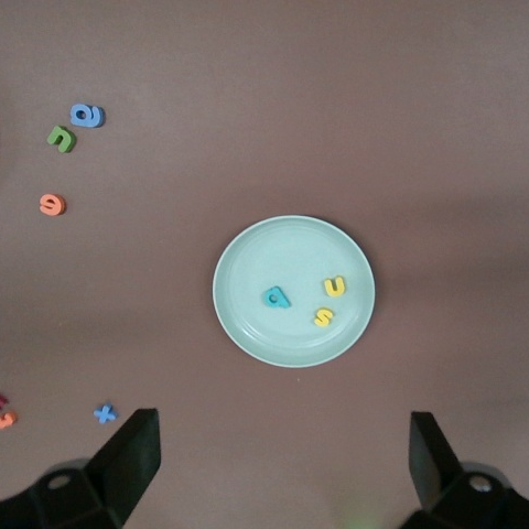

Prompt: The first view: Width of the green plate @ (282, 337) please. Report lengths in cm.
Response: 19.9 centimetres

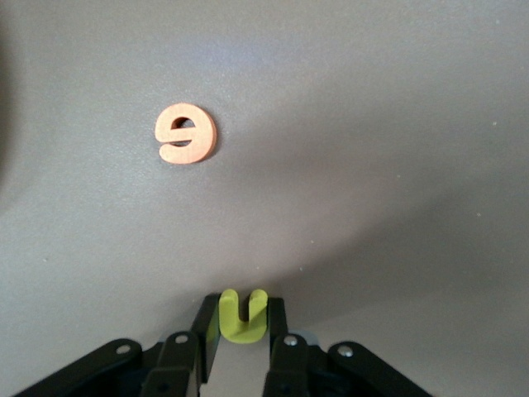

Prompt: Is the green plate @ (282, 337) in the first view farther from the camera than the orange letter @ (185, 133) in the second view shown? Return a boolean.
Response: True

